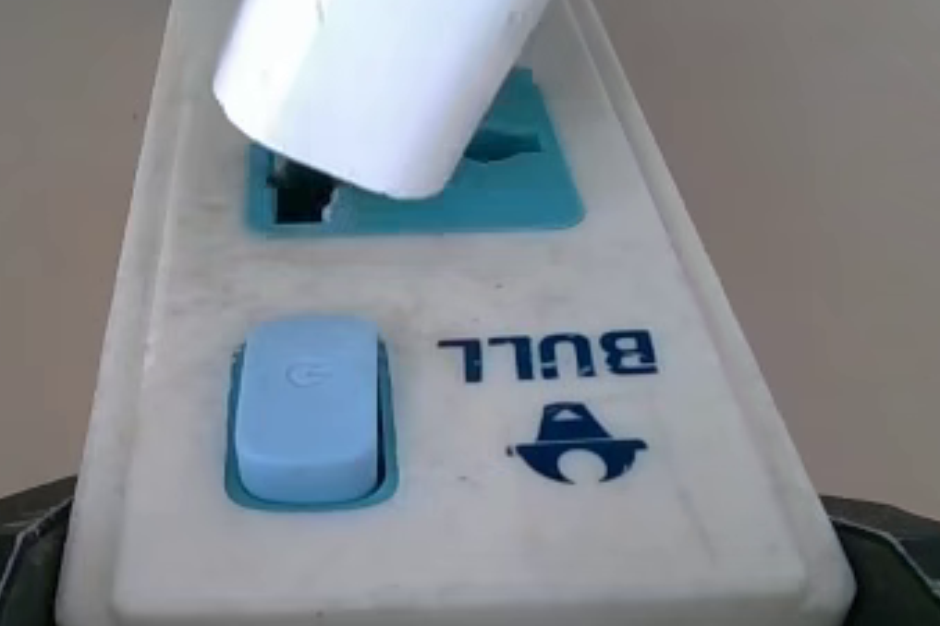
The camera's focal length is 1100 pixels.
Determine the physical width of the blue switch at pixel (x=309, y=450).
0.01 metres
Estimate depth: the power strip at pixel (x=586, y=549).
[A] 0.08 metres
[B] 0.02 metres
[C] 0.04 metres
[A]
